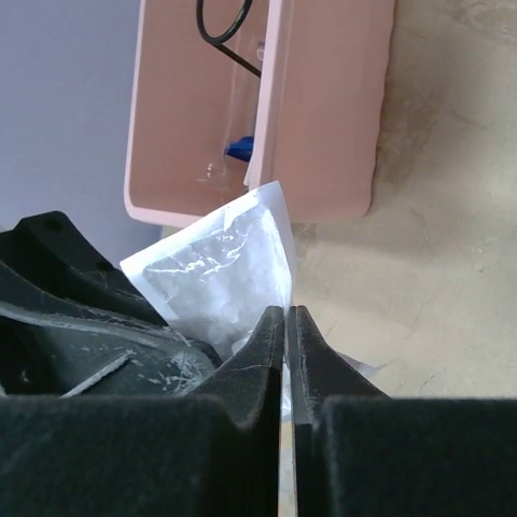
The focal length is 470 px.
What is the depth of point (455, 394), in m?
0.349
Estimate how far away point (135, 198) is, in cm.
44.2
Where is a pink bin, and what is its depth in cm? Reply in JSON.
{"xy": [307, 110], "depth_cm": 32.1}
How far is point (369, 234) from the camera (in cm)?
41.2
